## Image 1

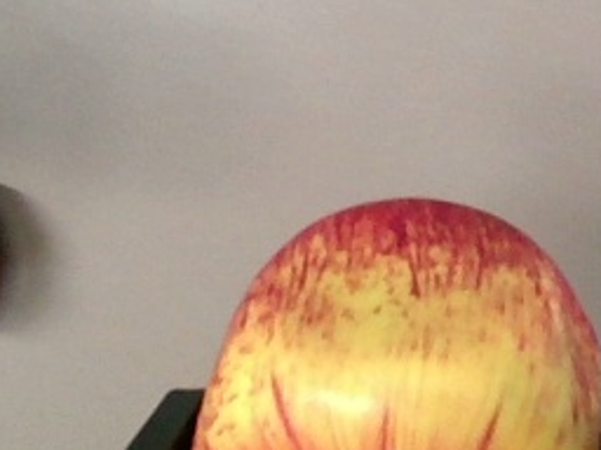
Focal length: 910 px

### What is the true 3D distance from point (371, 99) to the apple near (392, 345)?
22.8cm

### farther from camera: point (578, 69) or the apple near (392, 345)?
Point (578, 69)

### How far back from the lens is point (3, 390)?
40.9cm

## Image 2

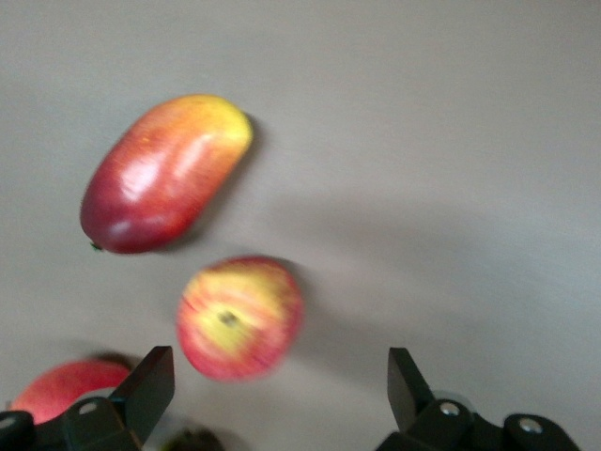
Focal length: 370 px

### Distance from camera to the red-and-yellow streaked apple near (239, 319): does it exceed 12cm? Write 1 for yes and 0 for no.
1

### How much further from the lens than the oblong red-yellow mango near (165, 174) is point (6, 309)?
6.4cm

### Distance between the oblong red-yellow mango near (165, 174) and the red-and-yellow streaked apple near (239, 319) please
9.2cm

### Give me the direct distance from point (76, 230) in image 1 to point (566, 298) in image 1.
27.5cm

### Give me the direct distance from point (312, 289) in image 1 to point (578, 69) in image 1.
22.5cm

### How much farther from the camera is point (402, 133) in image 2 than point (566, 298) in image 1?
10.5cm

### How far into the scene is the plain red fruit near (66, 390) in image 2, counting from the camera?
21.9cm

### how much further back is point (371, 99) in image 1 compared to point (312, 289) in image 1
20.7cm

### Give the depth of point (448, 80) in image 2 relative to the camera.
24.5cm

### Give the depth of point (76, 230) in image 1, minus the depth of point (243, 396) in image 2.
11.7cm

